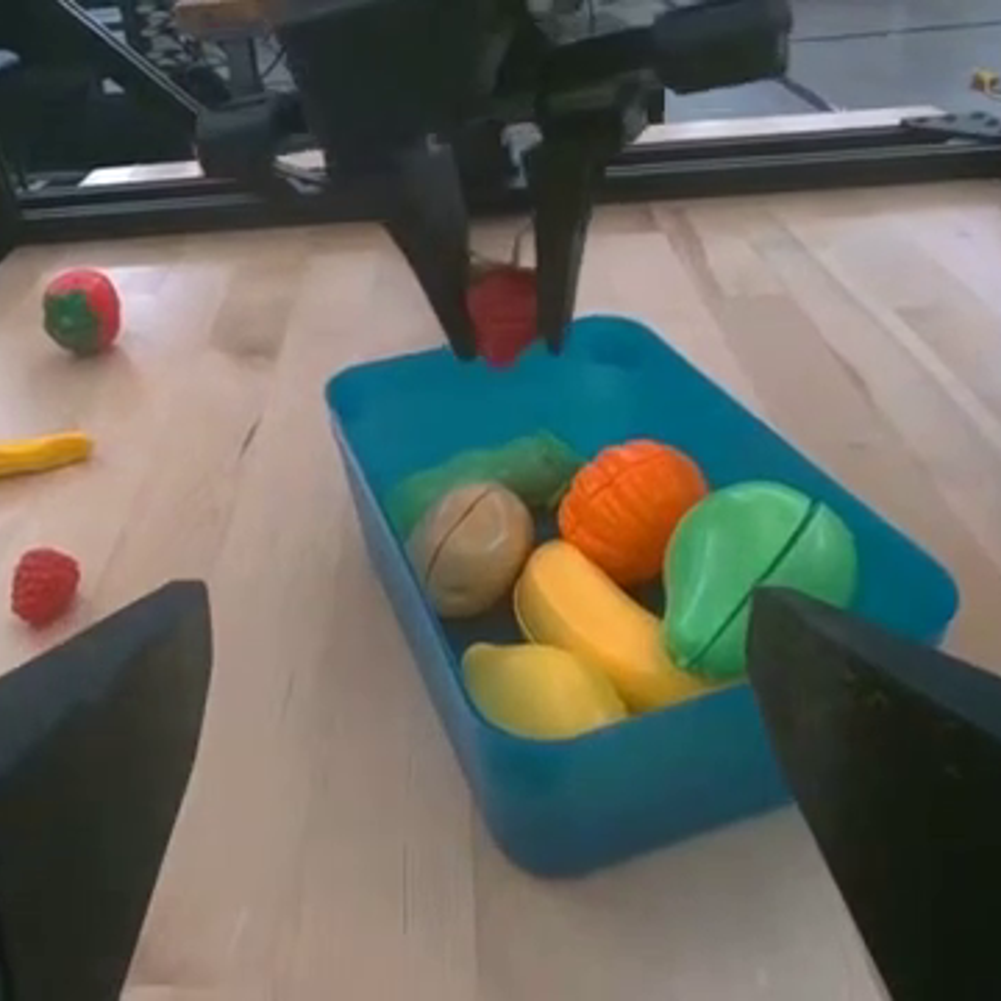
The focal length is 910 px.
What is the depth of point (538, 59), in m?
0.268
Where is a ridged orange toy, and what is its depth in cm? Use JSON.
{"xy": [640, 485], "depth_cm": 30.6}
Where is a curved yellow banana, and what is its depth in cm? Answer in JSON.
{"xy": [579, 615], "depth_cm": 28.0}
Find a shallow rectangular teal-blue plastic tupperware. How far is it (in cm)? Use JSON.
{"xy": [593, 796], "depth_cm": 21.8}
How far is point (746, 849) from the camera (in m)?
0.247
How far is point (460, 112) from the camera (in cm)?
23.2
